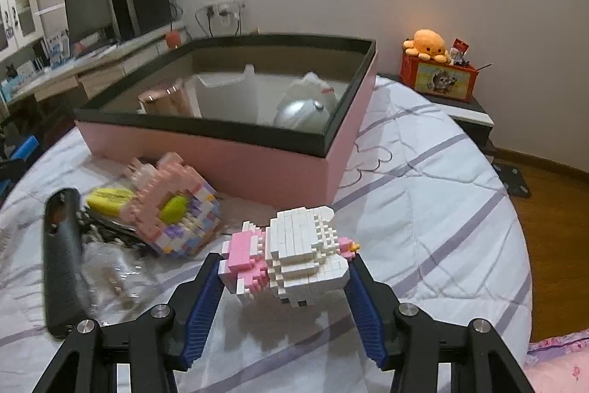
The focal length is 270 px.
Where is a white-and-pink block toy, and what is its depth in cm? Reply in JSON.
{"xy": [300, 256], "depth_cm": 9.4}
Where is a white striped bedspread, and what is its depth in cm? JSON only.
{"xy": [283, 381], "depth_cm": 9.5}
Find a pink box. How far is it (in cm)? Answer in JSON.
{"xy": [281, 178], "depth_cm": 15.4}
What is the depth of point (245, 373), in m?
0.098
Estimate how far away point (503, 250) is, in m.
0.124
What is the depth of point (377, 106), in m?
0.257
